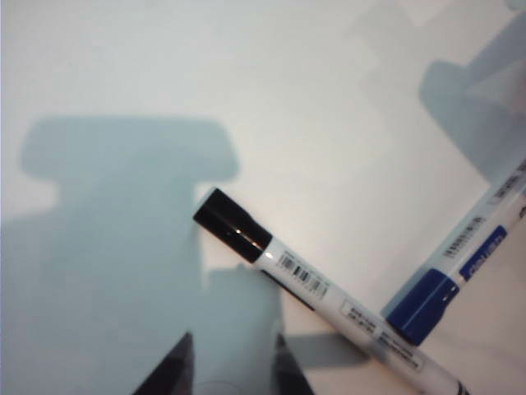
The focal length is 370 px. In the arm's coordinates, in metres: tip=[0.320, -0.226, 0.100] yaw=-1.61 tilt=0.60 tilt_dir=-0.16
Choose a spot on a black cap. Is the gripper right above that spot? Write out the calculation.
Black cap: at (219, 214)
Going straight down, the gripper lands at: (234, 299)
Offset right in the picture ≈ -0.007 m
Offset up in the picture ≈ 0.036 m
Picture right, in the arm's axes = (cos(yaw), sin(yaw)) = (cos(-1.61), sin(-1.61)) = (-0.039, -0.999)
Picture up, in the arm's axes = (-sin(yaw), cos(yaw)) = (0.999, -0.039)
Move = offset right * picture right + offset up * picture up = -0.007 * (-0.039, -0.999) + 0.036 * (0.999, -0.039) = (0.036, 0.006) m
Goal = tip + move = (0.320, -0.226) + (0.036, 0.006) = (0.356, -0.220) m
Distance to move = sqrt(0.036^2 + 0.006^2) = 0.036 m
Lined up (within 0.02 m)? 0.036 >= 0.02, so no
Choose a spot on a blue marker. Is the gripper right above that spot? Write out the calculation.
Blue marker: at (470, 246)
Going straight down, the gripper lands at: (234, 299)
Offset right in the picture ≈ 0.102 m
Offset up in the picture ≈ 0.026 m
Picture right, in the arm's axes = (cos(yaw), sin(yaw)) = (cos(-1.61), sin(-1.61)) = (-0.039, -0.999)
Picture up, in the arm's axes = (-sin(yaw), cos(yaw)) = (0.999, -0.039)
Move = offset right * picture right + offset up * picture up = 0.102 * (-0.039, -0.999) + 0.026 * (0.999, -0.039) = (0.022, -0.103) m
Goal = tip + move = (0.320, -0.226) + (0.022, -0.103) = (0.342, -0.329) m
Distance to move = sqrt(0.022^2 + (-0.103)^2) = 0.105 m
Lined up (within 0.02 m)? 0.105 >= 0.02, so no
